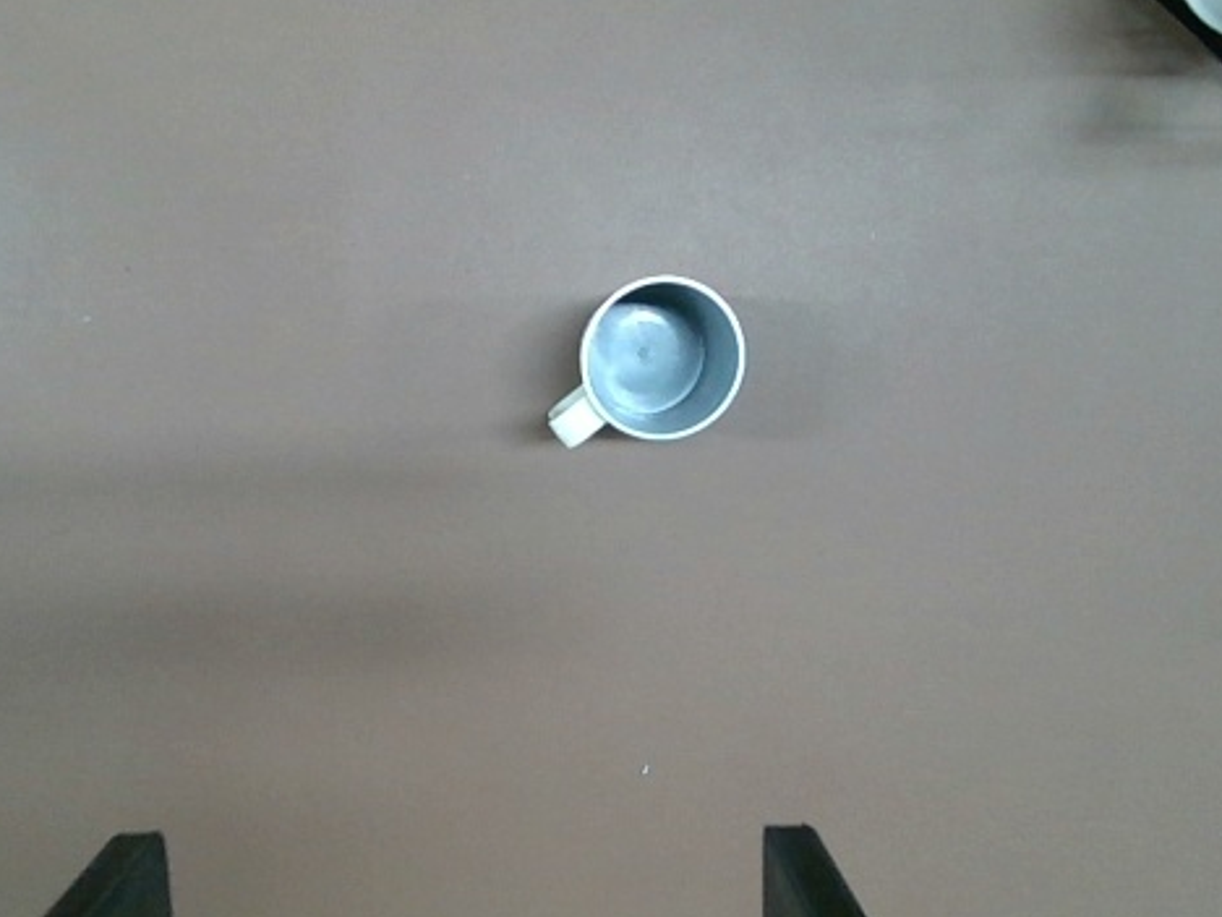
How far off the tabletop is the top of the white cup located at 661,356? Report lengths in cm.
Its top is 3.9 centimetres up.
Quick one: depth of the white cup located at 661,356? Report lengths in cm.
Roughly 59.5 centimetres.
